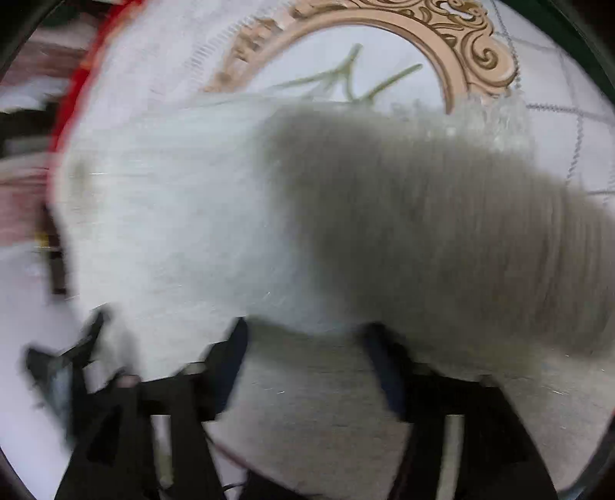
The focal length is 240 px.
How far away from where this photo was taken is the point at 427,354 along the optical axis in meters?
0.094

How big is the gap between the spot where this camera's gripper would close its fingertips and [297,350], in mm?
18

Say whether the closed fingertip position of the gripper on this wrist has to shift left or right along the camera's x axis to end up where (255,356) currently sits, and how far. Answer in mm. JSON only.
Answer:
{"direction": "left", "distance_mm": 29}

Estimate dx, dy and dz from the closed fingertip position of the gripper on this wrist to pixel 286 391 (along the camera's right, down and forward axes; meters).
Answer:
(-0.012, 0.035, -0.013)

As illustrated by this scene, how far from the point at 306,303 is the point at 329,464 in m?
0.114

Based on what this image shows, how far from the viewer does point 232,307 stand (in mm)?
123

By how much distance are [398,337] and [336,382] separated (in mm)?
40

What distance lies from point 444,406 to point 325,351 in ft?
0.219

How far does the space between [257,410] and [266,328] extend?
0.058 metres

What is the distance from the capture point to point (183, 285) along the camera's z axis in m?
0.133

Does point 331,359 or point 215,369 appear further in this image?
point 331,359

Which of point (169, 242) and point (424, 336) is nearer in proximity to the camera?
point (424, 336)

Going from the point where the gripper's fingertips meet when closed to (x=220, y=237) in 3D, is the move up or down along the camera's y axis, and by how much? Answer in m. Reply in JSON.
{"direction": "up", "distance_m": 0.050}

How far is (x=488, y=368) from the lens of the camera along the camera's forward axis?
0.272ft

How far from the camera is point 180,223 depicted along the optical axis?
13.2cm

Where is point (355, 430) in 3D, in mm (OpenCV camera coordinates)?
(28, 96, 108)

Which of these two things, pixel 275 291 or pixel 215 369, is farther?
pixel 275 291

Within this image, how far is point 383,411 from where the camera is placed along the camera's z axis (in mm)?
104

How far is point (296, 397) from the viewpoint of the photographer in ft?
0.377

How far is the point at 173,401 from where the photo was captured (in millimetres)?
60

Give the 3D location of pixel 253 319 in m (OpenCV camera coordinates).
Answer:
(-0.028, 0.030, 0.120)

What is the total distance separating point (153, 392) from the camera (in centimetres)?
6.1

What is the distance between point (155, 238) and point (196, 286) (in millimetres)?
51

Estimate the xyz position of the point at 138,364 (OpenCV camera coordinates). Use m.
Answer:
(-0.145, 0.089, 0.151)
